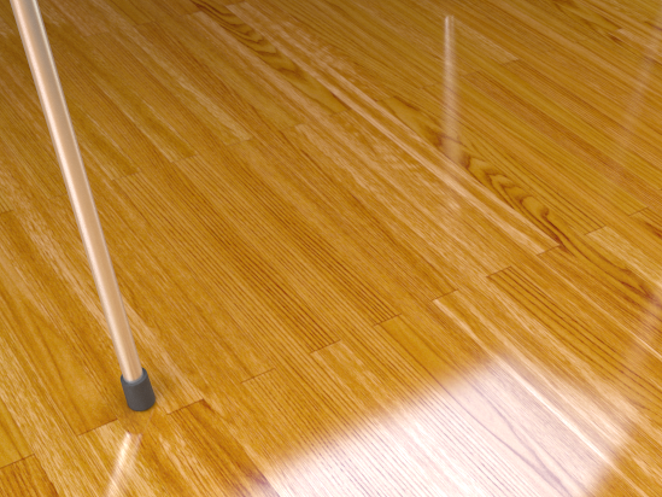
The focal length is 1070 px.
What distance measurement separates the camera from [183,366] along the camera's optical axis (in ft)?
2.27

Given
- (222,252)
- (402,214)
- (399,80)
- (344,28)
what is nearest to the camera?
(222,252)

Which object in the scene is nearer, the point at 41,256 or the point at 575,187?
the point at 41,256

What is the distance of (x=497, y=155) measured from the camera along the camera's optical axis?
36.3 inches

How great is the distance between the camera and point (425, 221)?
84 cm

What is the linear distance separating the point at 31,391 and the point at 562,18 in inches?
28.8

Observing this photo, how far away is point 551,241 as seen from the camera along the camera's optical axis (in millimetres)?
834

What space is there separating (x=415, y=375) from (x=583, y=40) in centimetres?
54

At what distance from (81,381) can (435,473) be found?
0.74 ft

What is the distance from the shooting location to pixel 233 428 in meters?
0.66

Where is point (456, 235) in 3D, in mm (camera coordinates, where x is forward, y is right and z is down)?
(827, 96, -10)

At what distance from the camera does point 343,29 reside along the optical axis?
1.08 metres

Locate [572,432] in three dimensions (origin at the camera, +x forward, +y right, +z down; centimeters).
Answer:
(68, 15, 11)

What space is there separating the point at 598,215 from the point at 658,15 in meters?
0.41

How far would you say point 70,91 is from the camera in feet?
3.06

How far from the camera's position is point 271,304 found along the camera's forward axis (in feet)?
2.44

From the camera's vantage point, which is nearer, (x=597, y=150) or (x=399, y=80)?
(x=597, y=150)

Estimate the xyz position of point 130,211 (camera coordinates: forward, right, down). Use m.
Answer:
(0.81, -0.15, -0.03)

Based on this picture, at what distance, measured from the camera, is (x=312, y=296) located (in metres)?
0.76

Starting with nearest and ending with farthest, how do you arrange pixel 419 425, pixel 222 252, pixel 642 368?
pixel 419 425 → pixel 642 368 → pixel 222 252

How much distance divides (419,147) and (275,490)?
0.39 m

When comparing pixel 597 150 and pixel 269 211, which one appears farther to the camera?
pixel 597 150

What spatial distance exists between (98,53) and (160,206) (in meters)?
0.24
